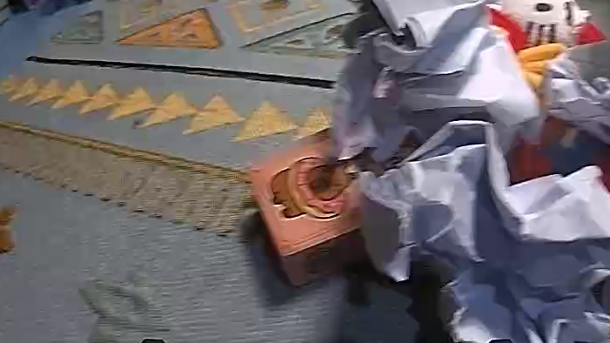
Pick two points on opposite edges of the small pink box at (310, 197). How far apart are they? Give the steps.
True size ≈ 4.4 cm
Endpoints: (290, 148), (339, 268)
Apparent size = √((339 − 290)² + (268 − 148)²) = 130 px
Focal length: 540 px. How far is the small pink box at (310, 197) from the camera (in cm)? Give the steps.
Distance = focal length × true size / apparent size = 540 × 4.4 / 130 = 18.3 cm
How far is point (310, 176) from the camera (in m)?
0.174
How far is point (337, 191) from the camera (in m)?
0.167
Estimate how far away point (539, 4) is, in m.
0.186
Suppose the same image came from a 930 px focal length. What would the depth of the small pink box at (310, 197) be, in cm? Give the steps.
Distance = focal length × true size / apparent size = 930 × 4.4 / 130 = 31.5 cm
